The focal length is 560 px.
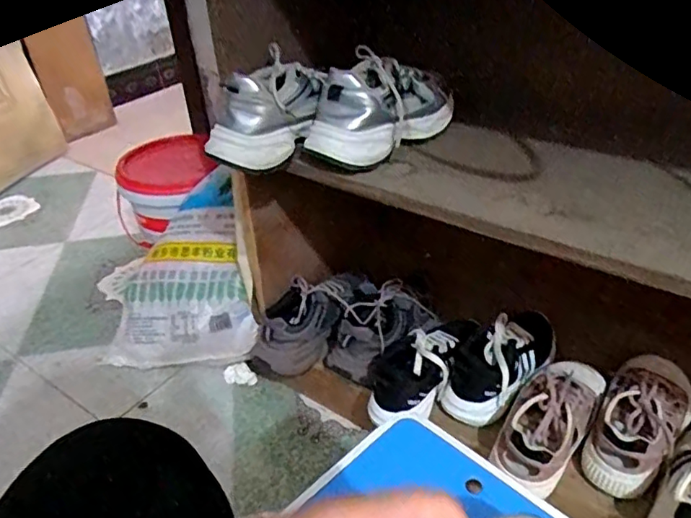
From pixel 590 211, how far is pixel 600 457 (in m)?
0.326

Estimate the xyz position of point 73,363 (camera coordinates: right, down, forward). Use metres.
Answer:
(-0.523, 0.200, 1.081)

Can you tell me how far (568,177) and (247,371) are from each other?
0.650m

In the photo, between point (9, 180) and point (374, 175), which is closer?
point (374, 175)

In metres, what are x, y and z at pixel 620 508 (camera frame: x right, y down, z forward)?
(0.348, 0.316, 0.712)

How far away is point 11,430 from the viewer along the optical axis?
99.2cm

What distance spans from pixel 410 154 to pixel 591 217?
0.230 meters

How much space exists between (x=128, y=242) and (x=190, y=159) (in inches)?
9.99

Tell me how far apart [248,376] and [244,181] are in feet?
1.273

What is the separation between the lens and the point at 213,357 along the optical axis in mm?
1007

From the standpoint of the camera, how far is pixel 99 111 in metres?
2.020

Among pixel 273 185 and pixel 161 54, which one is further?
pixel 161 54

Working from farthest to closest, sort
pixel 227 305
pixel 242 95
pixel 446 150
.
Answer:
pixel 227 305, pixel 446 150, pixel 242 95

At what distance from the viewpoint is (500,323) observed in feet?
2.741

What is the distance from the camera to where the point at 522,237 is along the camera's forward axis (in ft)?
1.891

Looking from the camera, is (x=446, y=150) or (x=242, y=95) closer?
(x=242, y=95)

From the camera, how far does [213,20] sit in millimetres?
708

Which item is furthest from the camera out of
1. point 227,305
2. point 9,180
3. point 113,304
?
point 9,180

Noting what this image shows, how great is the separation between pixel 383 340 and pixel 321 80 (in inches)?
15.28

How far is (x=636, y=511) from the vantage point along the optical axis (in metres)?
0.706

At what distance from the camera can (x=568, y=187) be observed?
0.648m

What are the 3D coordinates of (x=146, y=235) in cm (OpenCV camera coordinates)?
(-44.8, -5.3, 126.7)

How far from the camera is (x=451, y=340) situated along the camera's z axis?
2.869 feet
